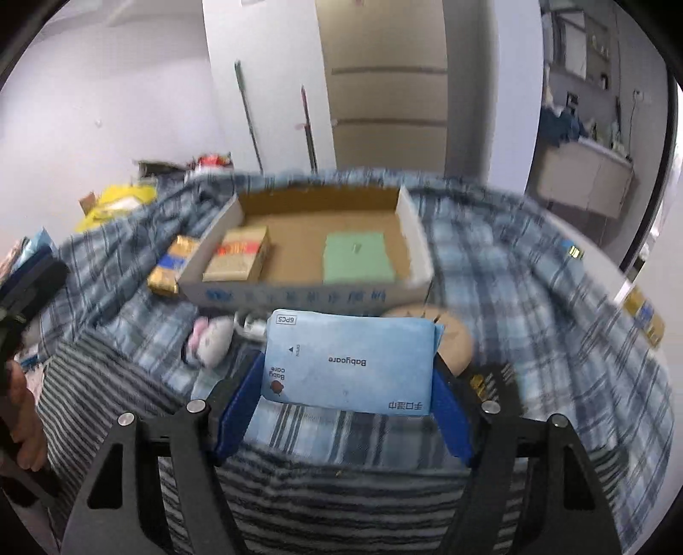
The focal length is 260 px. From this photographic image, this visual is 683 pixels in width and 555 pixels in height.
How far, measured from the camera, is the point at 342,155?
114.9 centimetres

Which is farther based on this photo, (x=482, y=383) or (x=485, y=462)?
(x=482, y=383)

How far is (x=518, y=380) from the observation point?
6.73 inches

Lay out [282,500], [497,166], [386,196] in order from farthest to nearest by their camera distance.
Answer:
[497,166]
[386,196]
[282,500]

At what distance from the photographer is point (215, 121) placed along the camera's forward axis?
2681 mm

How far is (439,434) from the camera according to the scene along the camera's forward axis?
0.505 feet

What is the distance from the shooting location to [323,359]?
107 mm

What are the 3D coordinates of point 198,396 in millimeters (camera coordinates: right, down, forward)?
(-118, 92, 180)

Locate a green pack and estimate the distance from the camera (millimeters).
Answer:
[357, 257], 284 millimeters

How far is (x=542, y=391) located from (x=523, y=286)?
12.3cm

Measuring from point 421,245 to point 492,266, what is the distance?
0.101m

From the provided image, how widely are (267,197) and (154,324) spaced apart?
230mm

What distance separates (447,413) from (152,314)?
0.316 metres

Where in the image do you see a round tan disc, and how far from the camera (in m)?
(457, 342), 0.171 m

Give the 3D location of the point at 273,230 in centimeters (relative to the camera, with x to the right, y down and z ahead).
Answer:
(-9.2, -7.5, 34.7)

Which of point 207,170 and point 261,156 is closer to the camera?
point 207,170

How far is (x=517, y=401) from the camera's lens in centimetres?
14.0

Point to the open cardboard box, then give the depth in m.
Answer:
(307,295), 0.224 m

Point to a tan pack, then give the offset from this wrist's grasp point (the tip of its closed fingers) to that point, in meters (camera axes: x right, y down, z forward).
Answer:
[237, 254], offset (-0.115, -0.070, 0.145)

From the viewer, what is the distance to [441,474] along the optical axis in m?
0.118

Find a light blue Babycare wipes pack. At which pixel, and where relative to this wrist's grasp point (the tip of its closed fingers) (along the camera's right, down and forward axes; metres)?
(348, 363), offset (0.002, -0.004, -0.024)

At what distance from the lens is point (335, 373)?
104 mm
